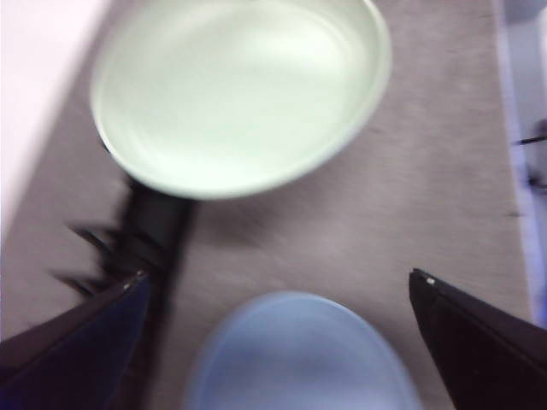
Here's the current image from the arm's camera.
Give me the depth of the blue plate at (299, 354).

13.8 in

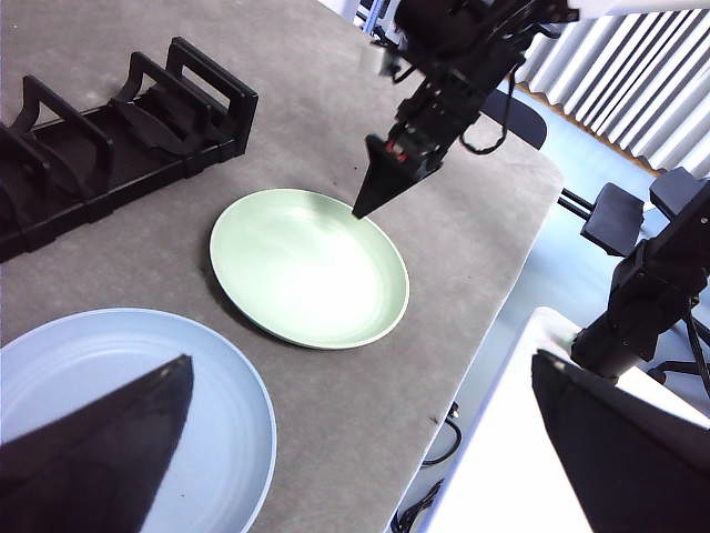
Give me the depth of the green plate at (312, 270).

20.2 in

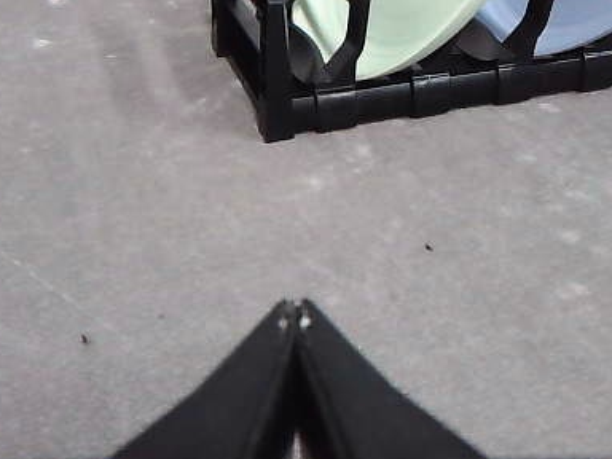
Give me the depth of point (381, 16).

15.8 in

